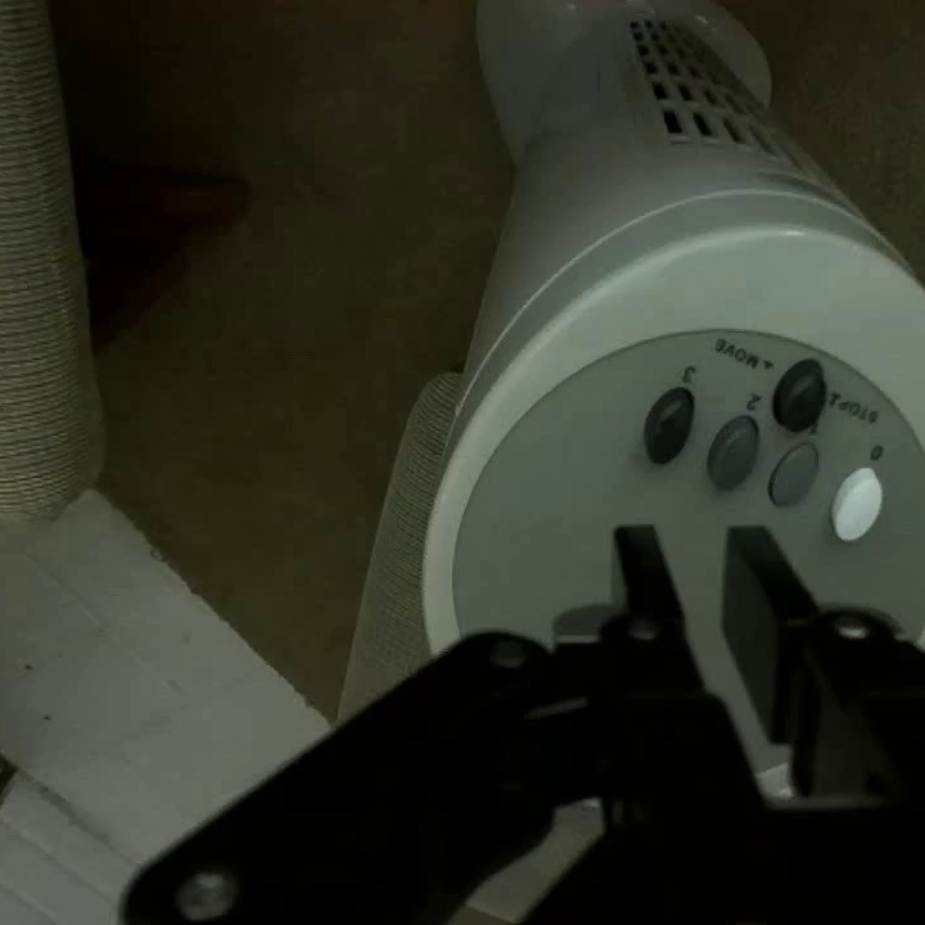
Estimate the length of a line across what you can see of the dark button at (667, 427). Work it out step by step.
Physical size ≈ 1.8 cm
Edges: (660, 462), (675, 388)
Apparent size = √((675 − 660)² + (462 − 388)²) = 76 px
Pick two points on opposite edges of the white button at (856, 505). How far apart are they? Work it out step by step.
Physical size ≈ 1.9 cm
Edges: (840, 538), (874, 470)
Apparent size = √((874 − 840)² + (538 − 470)²) = 76 px
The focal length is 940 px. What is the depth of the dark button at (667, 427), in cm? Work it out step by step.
Distance = focal length × physical size ÷ apparent size = 940 × 1.8 ÷ 76 = 22.3 cm
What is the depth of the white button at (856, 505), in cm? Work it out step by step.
Distance = focal length × physical size ÷ apparent size = 940 × 1.9 ÷ 76 = 23.5 cm
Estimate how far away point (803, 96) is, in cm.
89.0
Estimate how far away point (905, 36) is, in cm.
85.9
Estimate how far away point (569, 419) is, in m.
0.230
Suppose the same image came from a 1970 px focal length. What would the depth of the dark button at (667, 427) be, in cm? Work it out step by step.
Distance = focal length × physical size ÷ apparent size = 1970 × 1.8 ÷ 76 = 46.7 cm
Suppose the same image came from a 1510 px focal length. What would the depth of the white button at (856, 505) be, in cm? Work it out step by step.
Distance = focal length × physical size ÷ apparent size = 1510 × 1.9 ÷ 76 = 37.8 cm
